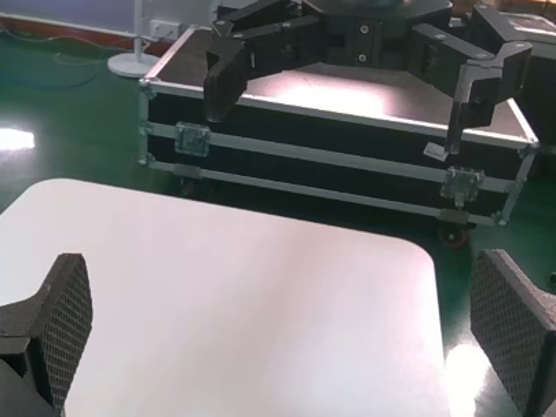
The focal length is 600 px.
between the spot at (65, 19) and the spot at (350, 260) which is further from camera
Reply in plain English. The more distant is the spot at (65, 19).
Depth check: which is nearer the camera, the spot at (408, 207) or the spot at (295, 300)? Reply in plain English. Pretty sure it's the spot at (295, 300).
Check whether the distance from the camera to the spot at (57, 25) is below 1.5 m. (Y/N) N
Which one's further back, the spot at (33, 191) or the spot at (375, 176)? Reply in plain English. That's the spot at (375, 176).
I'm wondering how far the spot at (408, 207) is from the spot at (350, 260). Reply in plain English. It comes to 1.30 m.
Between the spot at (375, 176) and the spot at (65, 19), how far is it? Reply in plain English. 2.39 m or so.
